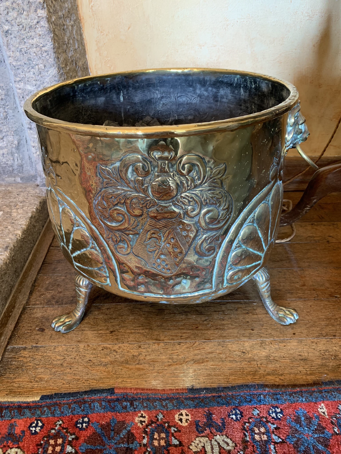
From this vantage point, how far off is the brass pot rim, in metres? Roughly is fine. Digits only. 0.68
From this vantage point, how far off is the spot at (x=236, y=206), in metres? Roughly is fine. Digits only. 0.78
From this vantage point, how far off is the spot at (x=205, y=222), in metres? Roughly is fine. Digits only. 0.77
